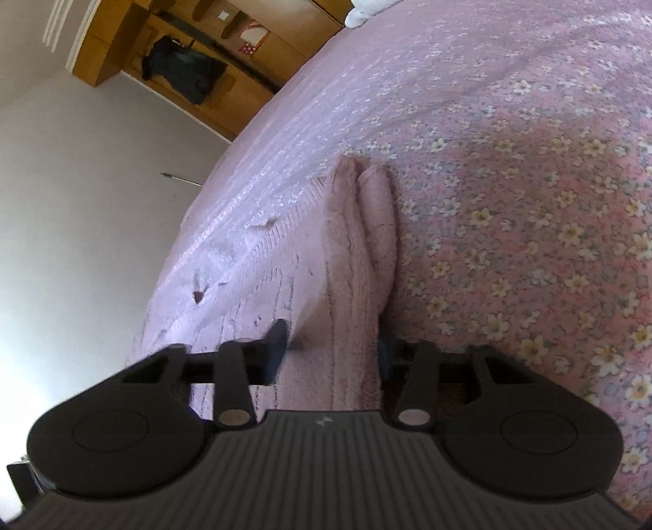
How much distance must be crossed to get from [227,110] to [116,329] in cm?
248.3

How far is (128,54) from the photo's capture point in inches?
91.25

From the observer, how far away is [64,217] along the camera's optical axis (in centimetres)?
158.5

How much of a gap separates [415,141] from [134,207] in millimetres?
2473

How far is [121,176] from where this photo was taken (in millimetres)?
2095

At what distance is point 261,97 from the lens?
2.773 meters

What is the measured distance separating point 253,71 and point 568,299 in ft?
10.611

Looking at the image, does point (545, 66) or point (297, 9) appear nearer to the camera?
point (545, 66)

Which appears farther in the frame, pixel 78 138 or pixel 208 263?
pixel 78 138

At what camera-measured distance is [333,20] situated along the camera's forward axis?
6.149ft

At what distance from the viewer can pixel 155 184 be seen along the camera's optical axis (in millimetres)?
2324

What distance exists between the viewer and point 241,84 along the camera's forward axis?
2.660m

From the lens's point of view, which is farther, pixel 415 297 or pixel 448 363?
pixel 415 297

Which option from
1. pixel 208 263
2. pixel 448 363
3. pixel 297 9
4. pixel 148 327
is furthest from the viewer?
pixel 297 9

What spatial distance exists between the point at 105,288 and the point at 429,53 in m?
2.144

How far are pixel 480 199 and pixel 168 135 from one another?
3.269 metres

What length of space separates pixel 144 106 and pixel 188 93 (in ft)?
1.753

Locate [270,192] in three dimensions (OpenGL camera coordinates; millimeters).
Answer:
(-72, 85, -402)

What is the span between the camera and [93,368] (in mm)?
1358

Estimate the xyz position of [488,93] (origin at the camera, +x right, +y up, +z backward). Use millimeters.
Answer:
(111, 109, -162)

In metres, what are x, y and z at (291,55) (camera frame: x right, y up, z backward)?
(-0.282, 1.718, -2.205)

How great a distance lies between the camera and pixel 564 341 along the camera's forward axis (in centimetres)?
7.9

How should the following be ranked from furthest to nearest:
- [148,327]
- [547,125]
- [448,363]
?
1. [148,327]
2. [547,125]
3. [448,363]
